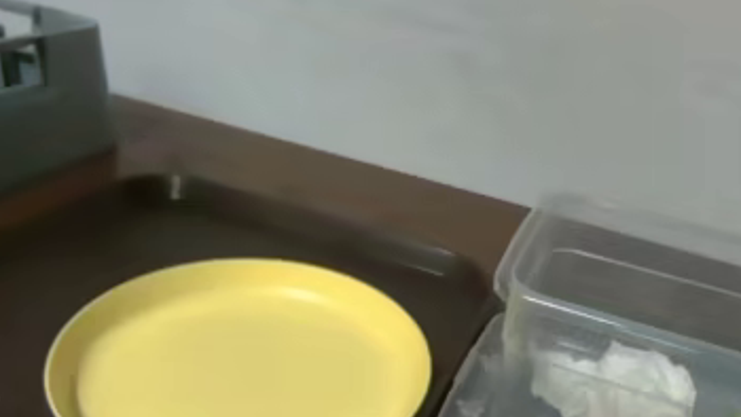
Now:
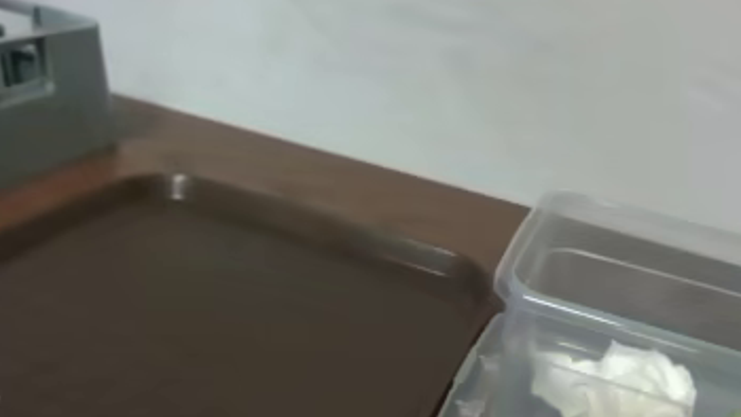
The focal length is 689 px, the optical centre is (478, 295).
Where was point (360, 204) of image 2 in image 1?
[357, 202]
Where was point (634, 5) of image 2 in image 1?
[626, 3]
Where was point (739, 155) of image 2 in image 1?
[733, 152]
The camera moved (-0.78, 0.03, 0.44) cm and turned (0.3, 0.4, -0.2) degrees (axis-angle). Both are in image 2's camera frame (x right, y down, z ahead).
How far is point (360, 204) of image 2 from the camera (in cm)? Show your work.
Match in image 1: (357, 202)
Lens distortion: small
Corrected for the turn = (357, 202) rotated by (-0.3, -0.4, 0.2) degrees = (352, 205)
Shift in x = 352 - 360 = -8 px, too small to triangulate
Depth ≈ 57.8 cm
